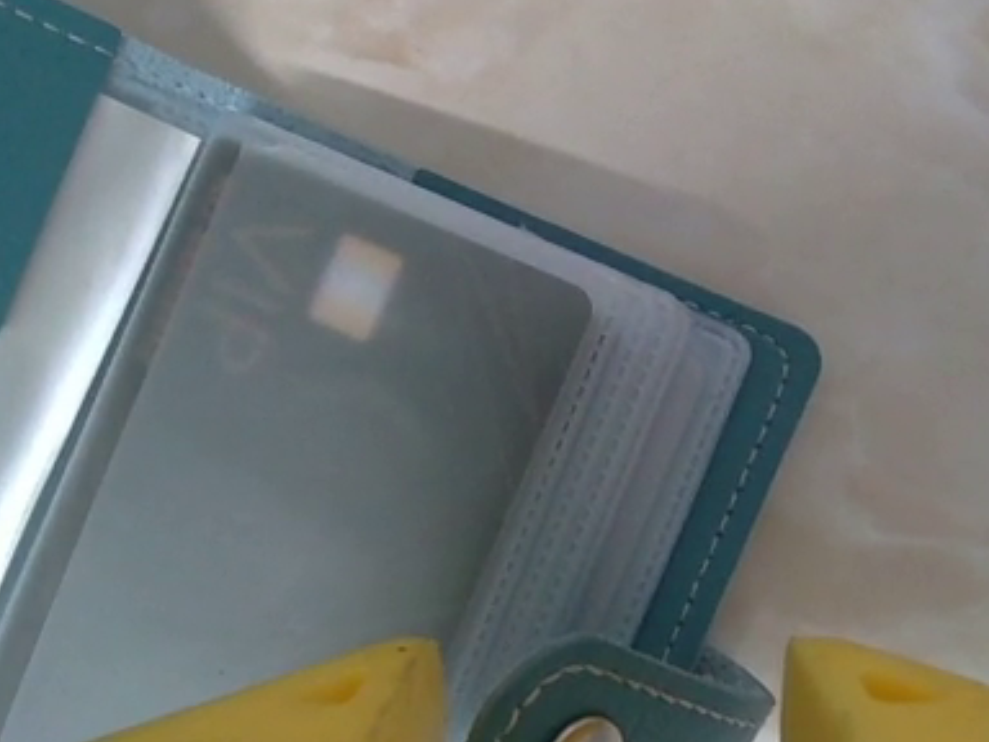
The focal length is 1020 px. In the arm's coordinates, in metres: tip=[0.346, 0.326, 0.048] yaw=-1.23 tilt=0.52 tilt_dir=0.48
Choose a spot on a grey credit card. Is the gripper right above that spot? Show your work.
Grey credit card: pixel (336, 382)
Going straight down, the gripper lands at: (614, 687)
Error right in the image ≈ -0.034 m
Error up in the image ≈ 0.028 m
Image right, in the arm's axes = (cos(yaw), sin(yaw)) = (cos(-1.23), sin(-1.23)) = (0.334, -0.942)
Image up, in the arm's axes = (-sin(yaw), cos(yaw)) = (0.942, 0.334)
Move = error right × image right + error up × image up = -0.034 × (0.334, -0.942) + 0.028 × (0.942, 0.334) = (0.015, 0.041) m
New position = tip + move = (0.346, 0.326) + (0.015, 0.041) = (0.361, 0.367) m
Distance to move = √(0.015² + 0.041²) = 0.044 m
Lined up (within 0.02 m)? 0.044 ≥ 0.02, so no
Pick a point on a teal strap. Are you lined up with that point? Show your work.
Teal strap: pixel (691, 725)
Going straight down, the gripper lands at: (614, 687)
Error right in the image ≈ 0.007 m
Error up in the image ≈ -0.006 m
Image right, in the arm's axes = (cos(yaw), sin(yaw)) = (cos(-1.23), sin(-1.23)) = (0.334, -0.942)
Image up, in the arm's axes = (-sin(yaw), cos(yaw)) = (0.942, 0.334)
Move = error right × image right + error up × image up = 0.007 × (0.334, -0.942) + (-0.006) × (0.942, 0.334) = (-0.003, -0.009) m
New position = tip + move = (0.346, 0.326) + (-0.003, -0.009) = (0.343, 0.317) m
Distance to move = √((-0.003)² + (-0.009)²) = 0.009 m
Lined up (within 0.02 m)? 0.009 < 0.02, so yes
